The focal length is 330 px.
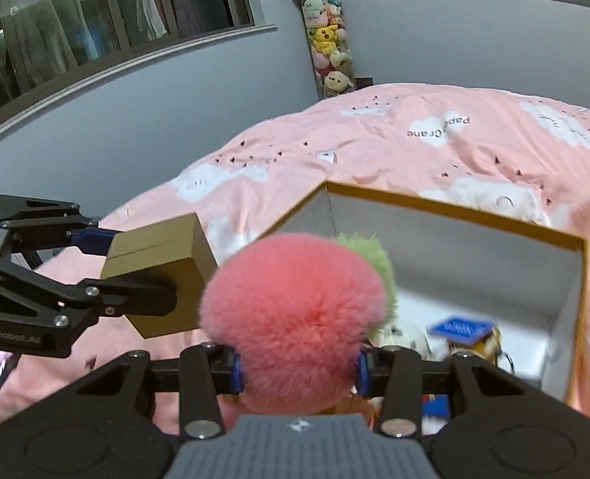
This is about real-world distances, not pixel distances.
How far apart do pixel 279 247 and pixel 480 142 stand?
2.050 ft

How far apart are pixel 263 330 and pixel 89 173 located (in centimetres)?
141.1

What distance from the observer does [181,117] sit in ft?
4.82

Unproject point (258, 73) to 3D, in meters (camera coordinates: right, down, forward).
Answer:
(-0.213, -0.960, 1.759)

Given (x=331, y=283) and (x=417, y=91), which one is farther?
(x=417, y=91)

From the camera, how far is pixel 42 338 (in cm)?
10.3

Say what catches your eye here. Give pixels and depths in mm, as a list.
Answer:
- fluffy pink pompom (299, 314): 102 mm

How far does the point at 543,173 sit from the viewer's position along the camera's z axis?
1.475 ft

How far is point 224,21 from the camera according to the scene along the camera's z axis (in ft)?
5.87

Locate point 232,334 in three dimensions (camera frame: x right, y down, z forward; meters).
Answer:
(-0.020, 0.031, 0.104)

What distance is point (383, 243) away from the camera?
381 mm

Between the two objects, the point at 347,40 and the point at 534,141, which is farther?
the point at 347,40

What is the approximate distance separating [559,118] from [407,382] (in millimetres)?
899

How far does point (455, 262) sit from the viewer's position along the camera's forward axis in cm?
32.6

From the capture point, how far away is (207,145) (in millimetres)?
1621

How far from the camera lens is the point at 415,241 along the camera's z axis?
347mm

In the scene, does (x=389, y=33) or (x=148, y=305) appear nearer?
(x=148, y=305)

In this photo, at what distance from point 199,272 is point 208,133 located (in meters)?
1.59
